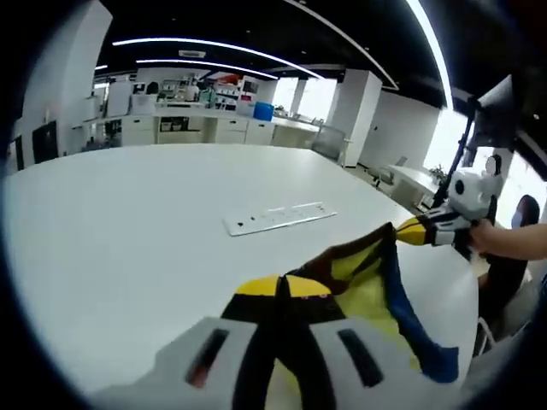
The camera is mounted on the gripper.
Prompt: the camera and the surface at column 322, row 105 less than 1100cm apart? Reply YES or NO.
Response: YES.

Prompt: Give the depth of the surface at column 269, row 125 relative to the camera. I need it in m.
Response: 2.230

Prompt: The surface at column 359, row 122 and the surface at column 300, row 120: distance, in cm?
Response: 165.5

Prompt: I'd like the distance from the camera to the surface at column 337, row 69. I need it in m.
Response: 3.808

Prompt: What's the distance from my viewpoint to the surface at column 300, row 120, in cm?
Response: 463.5

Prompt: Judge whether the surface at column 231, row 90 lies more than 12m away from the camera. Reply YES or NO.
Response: NO.

